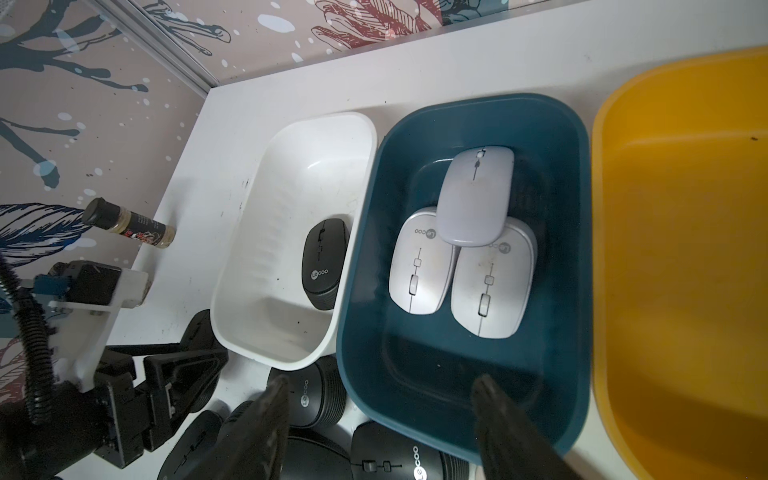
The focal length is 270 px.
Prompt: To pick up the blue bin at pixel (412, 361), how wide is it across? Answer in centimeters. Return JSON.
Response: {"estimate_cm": 16.7}

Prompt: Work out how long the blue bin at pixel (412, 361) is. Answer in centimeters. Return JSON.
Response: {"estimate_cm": 24.6}

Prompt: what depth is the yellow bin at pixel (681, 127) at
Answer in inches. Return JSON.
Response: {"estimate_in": 8.2}

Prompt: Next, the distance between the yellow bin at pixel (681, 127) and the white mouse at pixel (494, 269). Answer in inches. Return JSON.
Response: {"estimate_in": 6.9}

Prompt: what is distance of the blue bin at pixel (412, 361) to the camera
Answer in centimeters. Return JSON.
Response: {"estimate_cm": 24.6}

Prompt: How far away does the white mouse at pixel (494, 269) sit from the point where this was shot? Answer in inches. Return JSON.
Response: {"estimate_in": 8.5}

